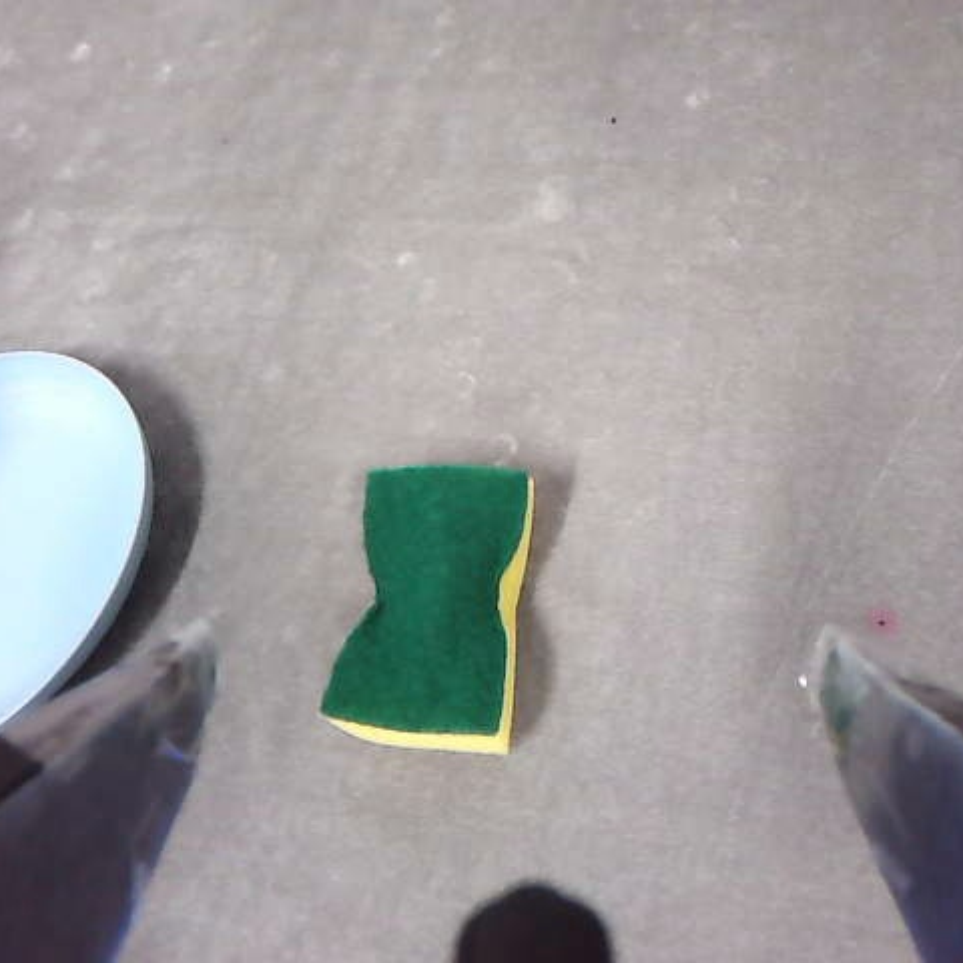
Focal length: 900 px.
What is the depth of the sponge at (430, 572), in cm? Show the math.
Actual size ≈ 10.2 cm
Edge pixels: (413, 748), (441, 466)
Size in pixels = sqrt((441 - 413)^2 + (748 - 466)^2) = 283 px
Distance from the camera = focal length * actual size / size in pixels = 900 * 10.2 / 283 = 32.4 cm
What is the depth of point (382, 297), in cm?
43.6
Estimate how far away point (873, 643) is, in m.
0.313
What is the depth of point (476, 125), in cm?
47.0
